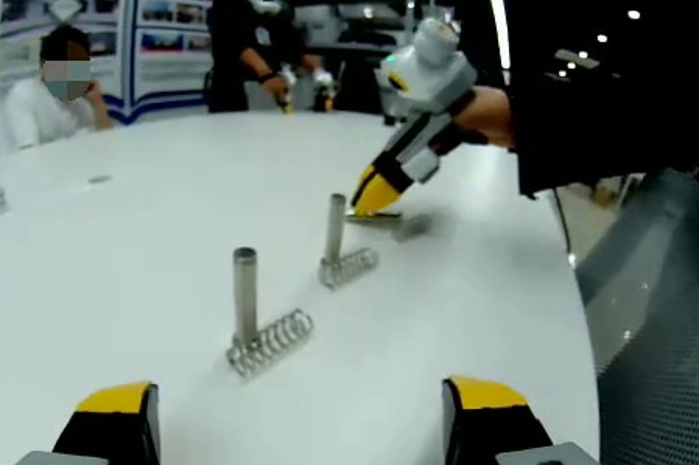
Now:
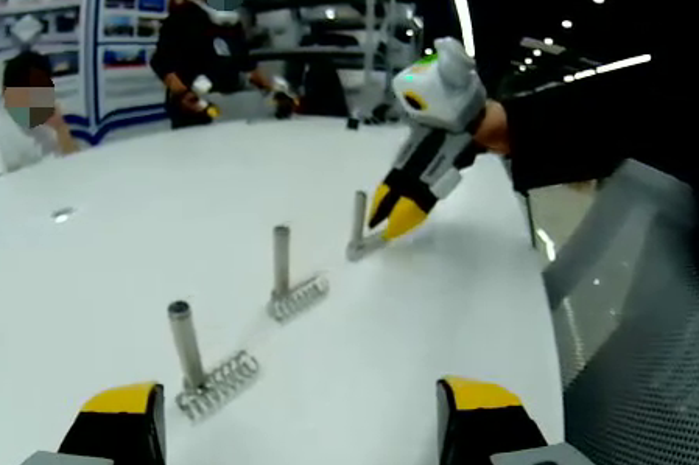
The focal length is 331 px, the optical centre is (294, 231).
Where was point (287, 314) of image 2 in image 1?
[337, 282]
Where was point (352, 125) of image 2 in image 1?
[389, 122]
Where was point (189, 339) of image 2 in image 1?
[249, 288]
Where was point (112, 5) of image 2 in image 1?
out of view
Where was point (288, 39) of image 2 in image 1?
[326, 35]
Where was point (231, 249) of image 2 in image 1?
[277, 221]
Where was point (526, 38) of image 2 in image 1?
[562, 50]
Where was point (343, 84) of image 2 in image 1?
[379, 83]
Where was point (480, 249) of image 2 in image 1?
[516, 242]
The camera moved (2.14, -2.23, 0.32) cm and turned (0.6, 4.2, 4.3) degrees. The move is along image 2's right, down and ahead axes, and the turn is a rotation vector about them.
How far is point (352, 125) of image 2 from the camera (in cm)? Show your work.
Same point in image 1: (389, 122)
Lens distortion: too large to triangulate
Estimated depth: about 120.9 cm
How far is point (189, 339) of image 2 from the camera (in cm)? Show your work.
Same point in image 1: (249, 288)
Lens distortion: too large to triangulate
Estimated depth: about 15.1 cm
